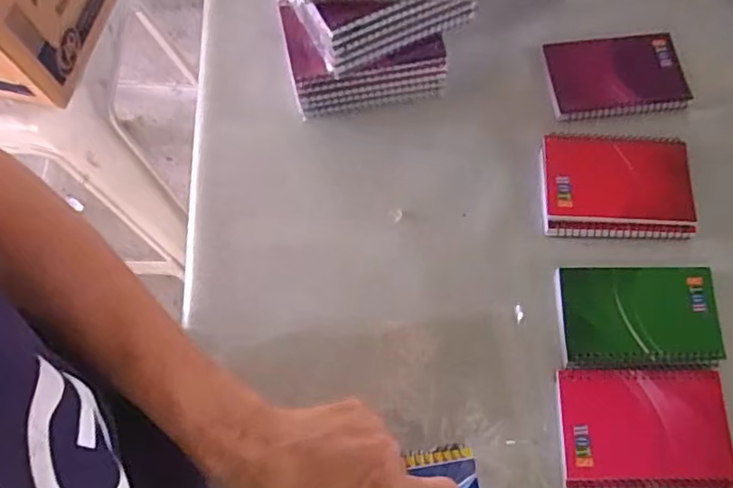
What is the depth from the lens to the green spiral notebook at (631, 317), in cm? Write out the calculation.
Edge pixels: (560, 317), (719, 318)
Physical size across the view ≈ 13.3 cm
Size in pixels = √((719 - 560)² + (318 - 317)²) = 159 px
Focal length ≈ 600 px
Depth = focal length · physical size / size in pixels = 600 · 13.3 / 159 = 50.2 cm
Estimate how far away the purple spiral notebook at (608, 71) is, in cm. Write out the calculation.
Edge pixels: (549, 83), (683, 70)
Physical size across the view ≈ 12.9 cm
Size in pixels = √((683 - 549)² + (83 - 70)²) = 135 px
Depth = focal length · physical size / size in pixels = 600 · 12.9 / 135 = 57.3 cm
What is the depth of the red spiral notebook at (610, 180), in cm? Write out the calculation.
Edge pixels: (542, 184), (692, 188)
Physical size across the view ≈ 13.3 cm
Size in pixels = √((692 - 542)² + (188 - 184)²) = 150 px
Depth = focal length · physical size / size in pixels = 600 · 13.3 / 150 = 53.2 cm
